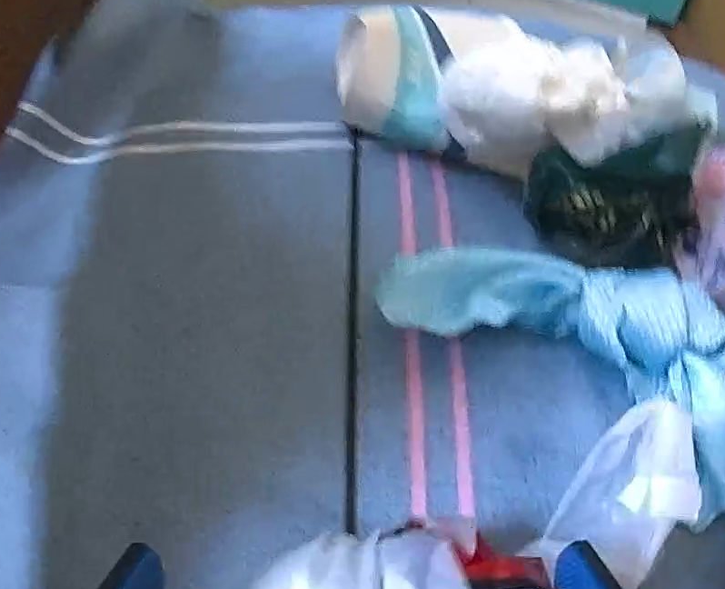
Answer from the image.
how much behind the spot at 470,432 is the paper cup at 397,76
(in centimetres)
About 5.0 cm.
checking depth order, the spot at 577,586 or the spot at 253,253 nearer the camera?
The spot at 577,586.
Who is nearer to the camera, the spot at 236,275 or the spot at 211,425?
The spot at 211,425.
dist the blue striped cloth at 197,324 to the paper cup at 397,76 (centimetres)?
About 12.7 cm.
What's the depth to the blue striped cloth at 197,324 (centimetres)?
About 18.5 cm.
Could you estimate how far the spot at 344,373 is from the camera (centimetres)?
About 17.8 cm.
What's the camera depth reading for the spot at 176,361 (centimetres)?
About 17.7 cm.
